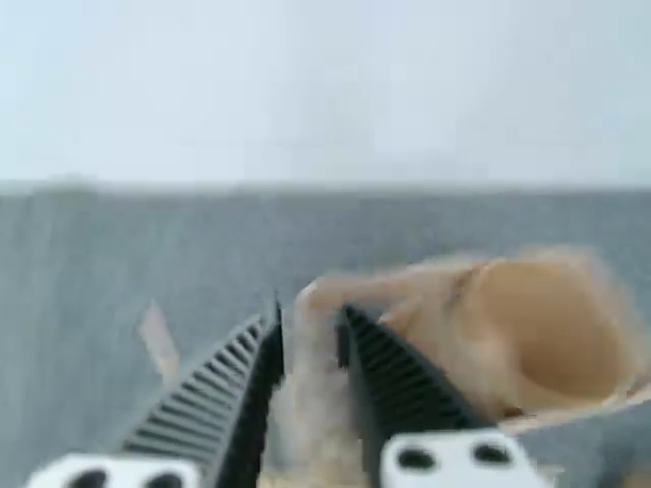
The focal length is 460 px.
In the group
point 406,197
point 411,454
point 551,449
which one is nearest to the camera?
point 411,454

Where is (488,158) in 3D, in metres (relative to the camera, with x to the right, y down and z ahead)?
(0.165, -0.089, 0.464)

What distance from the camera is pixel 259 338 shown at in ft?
0.371

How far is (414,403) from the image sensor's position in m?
0.089

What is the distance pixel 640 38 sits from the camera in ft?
1.164

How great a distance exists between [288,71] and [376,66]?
7.1 centimetres

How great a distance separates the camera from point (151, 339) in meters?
0.332

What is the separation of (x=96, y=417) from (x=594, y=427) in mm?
346

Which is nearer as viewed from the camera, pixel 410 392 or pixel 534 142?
pixel 410 392

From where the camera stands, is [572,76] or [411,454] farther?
[572,76]

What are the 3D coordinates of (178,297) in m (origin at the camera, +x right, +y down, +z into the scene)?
(-0.112, 0.039, 0.351)

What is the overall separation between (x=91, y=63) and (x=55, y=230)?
0.435 feet

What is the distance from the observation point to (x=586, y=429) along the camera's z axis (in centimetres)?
33.1

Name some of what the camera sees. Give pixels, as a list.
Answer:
- pale blurred strip [305,408]

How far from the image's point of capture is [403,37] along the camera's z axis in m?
0.346

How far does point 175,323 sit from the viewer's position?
0.341 meters

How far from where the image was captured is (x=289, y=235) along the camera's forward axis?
39.7 cm

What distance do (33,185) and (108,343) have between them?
165 millimetres
